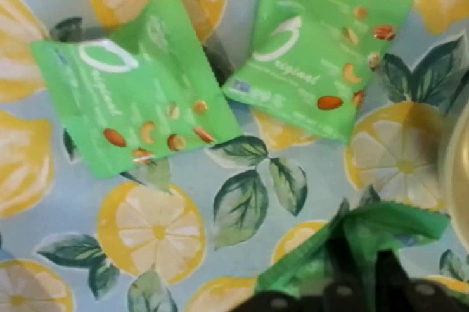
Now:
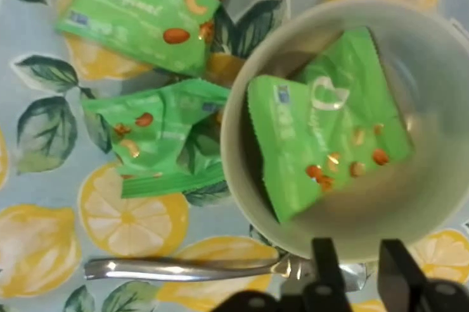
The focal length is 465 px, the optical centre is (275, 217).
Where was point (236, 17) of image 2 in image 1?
[413, 65]
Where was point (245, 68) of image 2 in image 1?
[466, 110]
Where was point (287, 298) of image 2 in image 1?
on the gripper
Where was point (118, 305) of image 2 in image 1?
out of view
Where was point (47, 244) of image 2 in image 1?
out of view
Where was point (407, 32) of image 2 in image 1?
out of view
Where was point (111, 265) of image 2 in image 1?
out of view
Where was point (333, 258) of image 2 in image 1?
on the gripper
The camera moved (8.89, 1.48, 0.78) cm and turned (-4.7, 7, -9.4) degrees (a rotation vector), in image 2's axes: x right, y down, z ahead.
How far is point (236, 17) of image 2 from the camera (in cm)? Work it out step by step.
Same point in image 1: (413, 65)
Lens distortion: small
With the camera's turn undone = (413, 65) rotated by (4.7, -7, 9.4) degrees = (382, 47)
Shift in x = 382 − 236 = 146 px
Pixels from centre = 382 − 275 = 107 px
Depth = (focal length × move right − pixels from centre × move ahead) / shift = (465 × 8.89 − 107 × 0.78) / 146 = (4133.85 − 83.46) / 146 = 4050.39 / 146 = 27.7 cm
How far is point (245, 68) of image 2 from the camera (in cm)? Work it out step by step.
Same point in image 1: (466, 110)
Lens distortion: small
With the camera's turn undone = (466, 110) rotated by (4.7, -7, 9.4) degrees = (423, 102)
Shift in x = 423 − 245 = 178 px
Pixels from centre = 423 − 275 = 148 px
Depth = (focal length × move right − pixels from centre × move ahead) / shift = (465 × 8.89 − 148 × 0.78) / 178 = (4133.85 − 115.44) / 178 = 4018.41 / 178 = 22.6 cm
